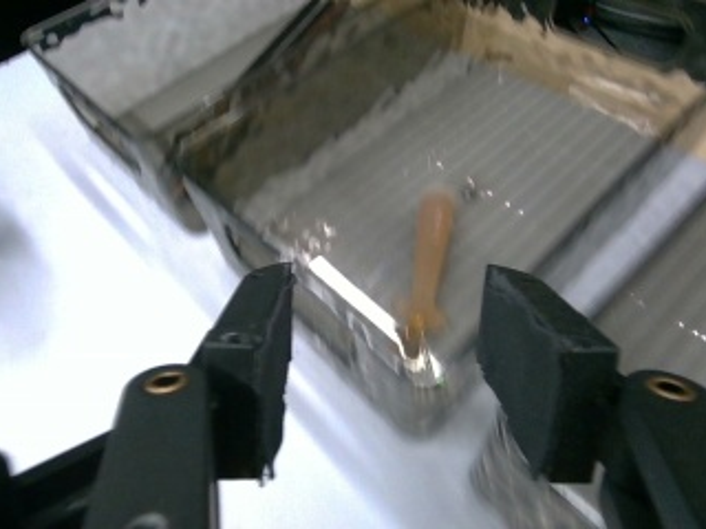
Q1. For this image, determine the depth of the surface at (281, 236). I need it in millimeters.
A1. About 279 millimeters

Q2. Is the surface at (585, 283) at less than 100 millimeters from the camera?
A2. No

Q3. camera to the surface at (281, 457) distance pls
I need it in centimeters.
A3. About 20.8 centimeters

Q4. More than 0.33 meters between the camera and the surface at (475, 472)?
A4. No

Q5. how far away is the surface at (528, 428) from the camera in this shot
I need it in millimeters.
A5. About 78 millimeters

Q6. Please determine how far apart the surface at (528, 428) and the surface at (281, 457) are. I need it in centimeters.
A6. About 15.4 centimeters

